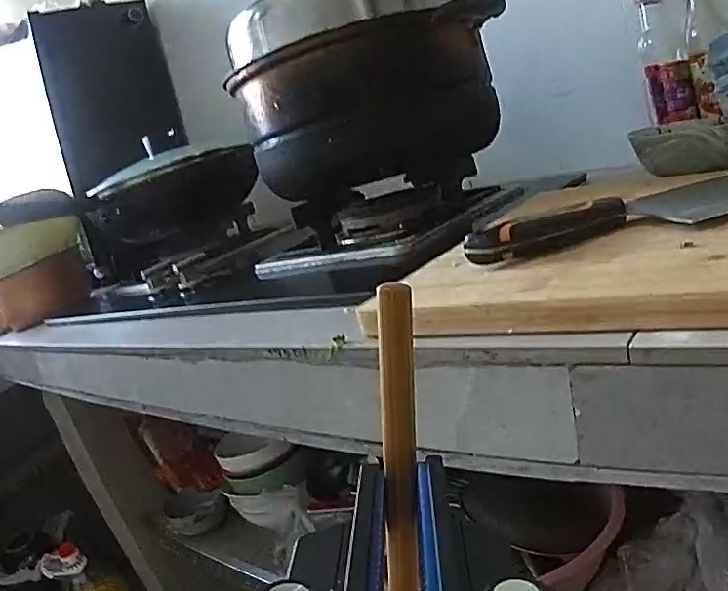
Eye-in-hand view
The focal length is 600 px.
Can the camera see the cleaver right now?
Answer:
yep
The spot at pixel [582, 314] — depth? No need to be exact.
Answer:
11 in
